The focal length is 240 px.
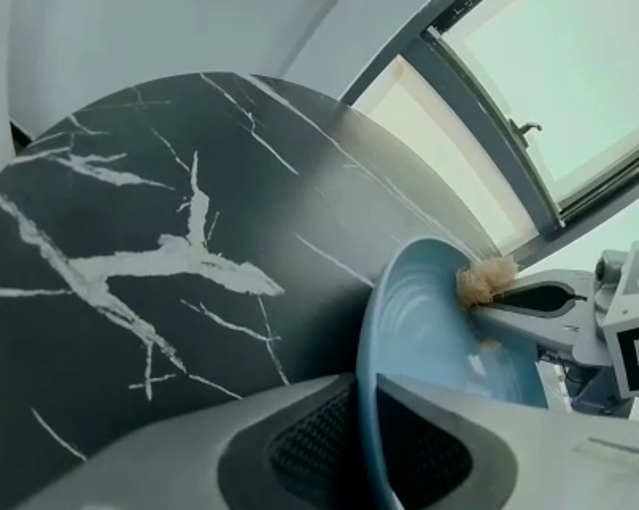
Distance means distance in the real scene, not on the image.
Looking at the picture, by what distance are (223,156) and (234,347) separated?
113 mm

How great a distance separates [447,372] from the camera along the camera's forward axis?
0.472 feet

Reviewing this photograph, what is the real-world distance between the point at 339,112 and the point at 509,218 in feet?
2.708

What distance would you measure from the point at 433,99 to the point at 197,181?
27.76 inches

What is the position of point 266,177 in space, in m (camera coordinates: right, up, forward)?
(-0.036, 0.051, 0.156)

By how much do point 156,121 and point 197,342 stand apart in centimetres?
13.2

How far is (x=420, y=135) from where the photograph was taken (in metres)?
0.660

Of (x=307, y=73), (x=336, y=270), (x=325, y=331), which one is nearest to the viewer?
(x=325, y=331)

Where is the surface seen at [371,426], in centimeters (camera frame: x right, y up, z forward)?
(2.1, -7.7, 9.1)

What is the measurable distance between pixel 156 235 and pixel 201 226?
0.83 inches

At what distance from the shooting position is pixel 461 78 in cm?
47.8

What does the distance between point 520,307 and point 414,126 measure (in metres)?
0.662

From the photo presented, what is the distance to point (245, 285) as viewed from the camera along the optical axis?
10.9 centimetres

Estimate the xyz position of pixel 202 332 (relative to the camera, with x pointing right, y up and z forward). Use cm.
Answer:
(-4.6, -3.0, 8.8)

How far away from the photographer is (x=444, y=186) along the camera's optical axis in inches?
18.65

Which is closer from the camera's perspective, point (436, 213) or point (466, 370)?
point (466, 370)

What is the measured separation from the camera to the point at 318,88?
33.8cm

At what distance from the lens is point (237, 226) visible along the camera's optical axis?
123mm

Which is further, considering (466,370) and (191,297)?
(466,370)

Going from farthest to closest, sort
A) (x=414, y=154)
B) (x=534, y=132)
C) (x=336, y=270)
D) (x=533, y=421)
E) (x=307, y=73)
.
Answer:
(x=534, y=132), (x=414, y=154), (x=307, y=73), (x=336, y=270), (x=533, y=421)

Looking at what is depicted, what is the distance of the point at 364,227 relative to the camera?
0.191m

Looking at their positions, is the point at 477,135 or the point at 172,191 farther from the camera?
the point at 477,135

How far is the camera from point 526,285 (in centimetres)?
16.8
